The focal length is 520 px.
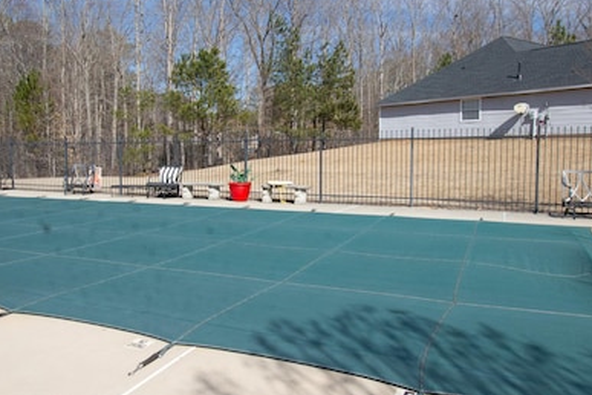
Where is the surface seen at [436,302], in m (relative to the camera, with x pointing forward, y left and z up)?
(5.73, -1.49, -1.12)

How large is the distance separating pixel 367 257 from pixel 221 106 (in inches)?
771

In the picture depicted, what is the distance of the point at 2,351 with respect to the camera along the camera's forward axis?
169 inches

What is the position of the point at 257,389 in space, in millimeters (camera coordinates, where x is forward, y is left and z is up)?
(3710, 281, -1358)

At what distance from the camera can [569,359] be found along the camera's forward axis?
4311mm

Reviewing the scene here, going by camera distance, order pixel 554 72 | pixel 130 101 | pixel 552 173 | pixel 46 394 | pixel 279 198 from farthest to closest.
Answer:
pixel 130 101 → pixel 554 72 → pixel 552 173 → pixel 279 198 → pixel 46 394

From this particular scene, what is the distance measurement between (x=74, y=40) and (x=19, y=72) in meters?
4.23

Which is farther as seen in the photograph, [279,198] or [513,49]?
[513,49]

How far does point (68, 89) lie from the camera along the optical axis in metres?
34.5

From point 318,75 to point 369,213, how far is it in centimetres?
1871

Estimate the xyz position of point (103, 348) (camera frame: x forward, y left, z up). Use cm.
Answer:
(439, 167, -130)

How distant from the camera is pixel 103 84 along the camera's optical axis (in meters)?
34.8

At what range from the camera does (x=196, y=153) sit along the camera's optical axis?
2816 centimetres

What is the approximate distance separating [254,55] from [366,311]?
34016mm

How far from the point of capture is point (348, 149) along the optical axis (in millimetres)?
25754

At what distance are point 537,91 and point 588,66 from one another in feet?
6.75

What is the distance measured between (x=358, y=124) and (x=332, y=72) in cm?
357

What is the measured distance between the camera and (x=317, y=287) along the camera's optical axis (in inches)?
247

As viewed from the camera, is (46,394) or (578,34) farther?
(578,34)

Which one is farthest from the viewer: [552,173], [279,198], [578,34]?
[578,34]

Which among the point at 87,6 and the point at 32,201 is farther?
the point at 87,6

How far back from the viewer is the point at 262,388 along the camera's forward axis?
12.3 feet

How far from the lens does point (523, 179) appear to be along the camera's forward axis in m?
17.7
